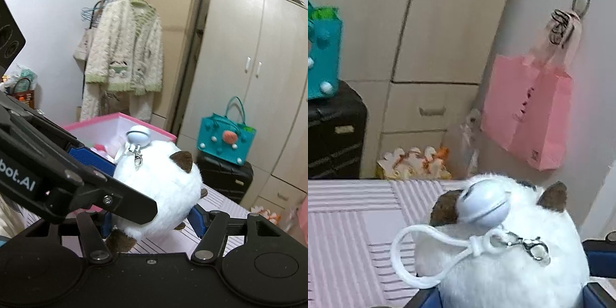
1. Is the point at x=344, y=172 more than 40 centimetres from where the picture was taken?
yep
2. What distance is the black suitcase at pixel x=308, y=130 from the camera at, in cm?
It's 94.5 centimetres away.
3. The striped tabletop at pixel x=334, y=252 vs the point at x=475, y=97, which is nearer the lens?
Should be the striped tabletop at pixel x=334, y=252.
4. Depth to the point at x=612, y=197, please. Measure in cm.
Close to 100.1 centimetres.
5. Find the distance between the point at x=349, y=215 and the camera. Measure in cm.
It's roughly 44.7 centimetres from the lens.
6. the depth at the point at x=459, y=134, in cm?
Approximately 142.9 centimetres.
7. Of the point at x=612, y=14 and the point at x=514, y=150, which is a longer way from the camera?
The point at x=514, y=150 is deeper.
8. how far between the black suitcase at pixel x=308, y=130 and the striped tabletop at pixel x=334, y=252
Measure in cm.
Estimated: 63.1 centimetres.
